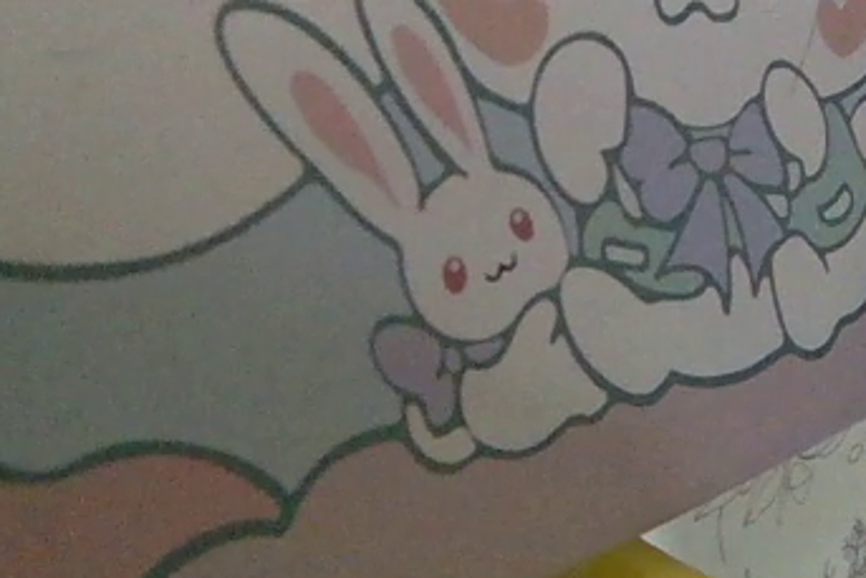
What distance is the cartoon rabbit tin box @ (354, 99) from the robot's fingertips? (in cm) Leave out the unit. -> 6
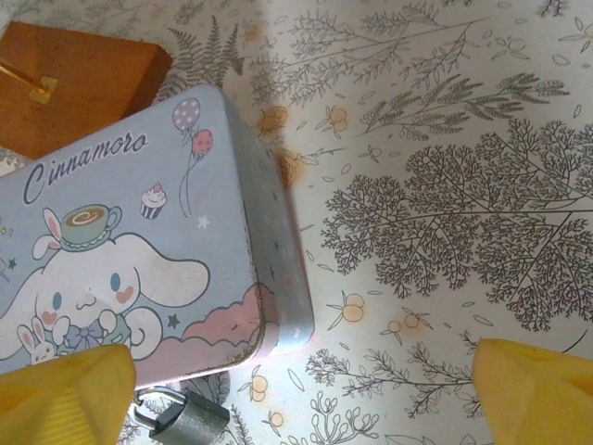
What distance is the padlock from the robot's fingertips? (in cm) Leave out the unit. -> 13
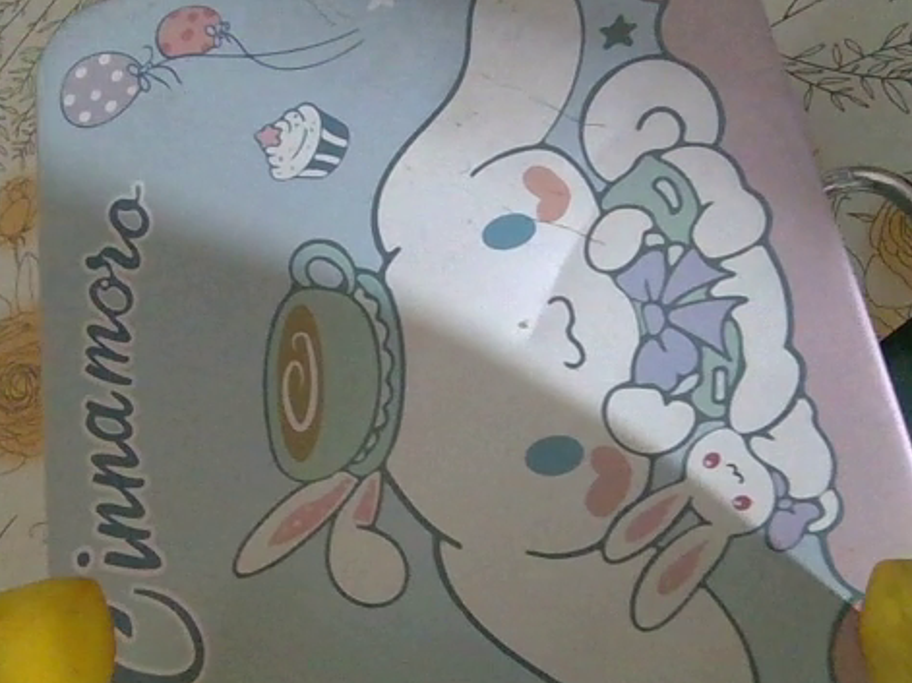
What distance is the glossy printed tin box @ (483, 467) from the robot's fingertips? (in cm) Leave out the unit. -> 3
